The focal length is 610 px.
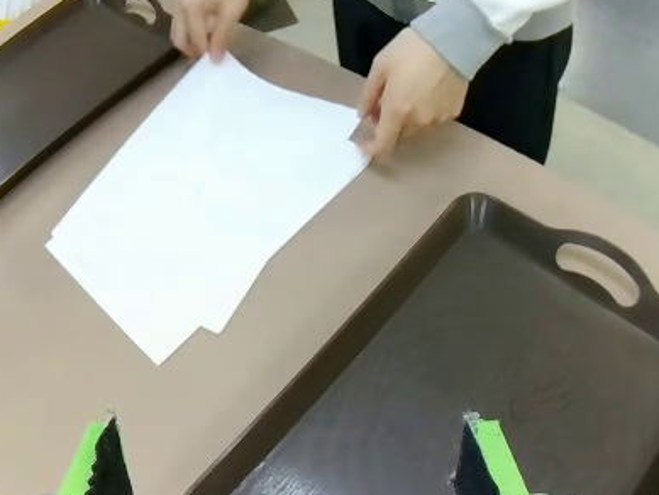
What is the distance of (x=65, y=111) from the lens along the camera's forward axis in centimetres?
72.4

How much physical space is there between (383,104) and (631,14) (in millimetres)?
2070

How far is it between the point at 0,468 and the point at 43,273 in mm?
211

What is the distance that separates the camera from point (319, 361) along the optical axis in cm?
47.9

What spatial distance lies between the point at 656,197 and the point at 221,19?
57.83 inches

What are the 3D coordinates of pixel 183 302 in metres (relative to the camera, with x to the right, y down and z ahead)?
(-0.135, 0.051, 0.555)

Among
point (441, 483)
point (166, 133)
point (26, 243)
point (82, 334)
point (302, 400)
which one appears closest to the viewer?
point (441, 483)

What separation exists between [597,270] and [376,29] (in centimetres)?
48.1

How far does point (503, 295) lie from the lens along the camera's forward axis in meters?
0.519

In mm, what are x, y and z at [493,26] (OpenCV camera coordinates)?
(151, -200, 517)

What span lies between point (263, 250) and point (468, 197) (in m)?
0.198

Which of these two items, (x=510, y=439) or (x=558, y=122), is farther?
(x=558, y=122)

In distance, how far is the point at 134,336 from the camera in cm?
54.0

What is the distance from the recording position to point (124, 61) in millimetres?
765

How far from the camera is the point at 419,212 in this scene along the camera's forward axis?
1.906 ft

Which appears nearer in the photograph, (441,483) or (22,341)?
(441,483)

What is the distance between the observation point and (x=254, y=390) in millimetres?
499

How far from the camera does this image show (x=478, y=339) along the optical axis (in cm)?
50.0

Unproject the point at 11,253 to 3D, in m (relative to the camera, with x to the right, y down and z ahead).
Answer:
(-0.352, 0.006, 0.613)

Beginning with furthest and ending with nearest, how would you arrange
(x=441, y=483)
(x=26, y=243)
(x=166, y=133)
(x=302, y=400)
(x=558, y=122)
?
1. (x=558, y=122)
2. (x=166, y=133)
3. (x=26, y=243)
4. (x=302, y=400)
5. (x=441, y=483)

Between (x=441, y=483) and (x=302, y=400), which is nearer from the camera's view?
(x=441, y=483)

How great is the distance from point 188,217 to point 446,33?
310 mm

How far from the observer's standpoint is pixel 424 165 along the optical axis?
61.3 cm
